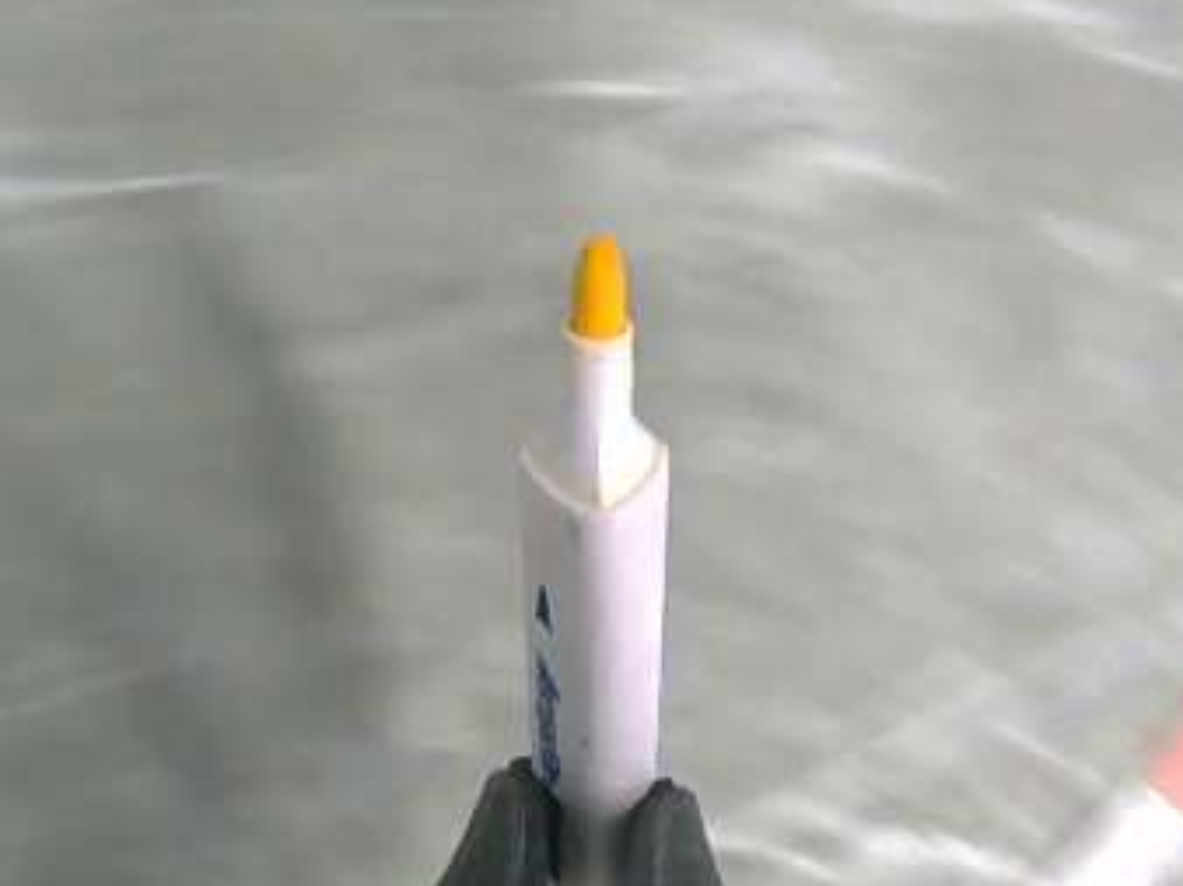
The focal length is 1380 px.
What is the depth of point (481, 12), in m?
0.18
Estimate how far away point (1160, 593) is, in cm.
31.5
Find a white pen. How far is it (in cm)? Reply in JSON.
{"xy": [596, 474], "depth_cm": 11.1}
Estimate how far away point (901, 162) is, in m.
0.22
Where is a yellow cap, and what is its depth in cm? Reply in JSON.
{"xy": [596, 288], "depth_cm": 10.5}
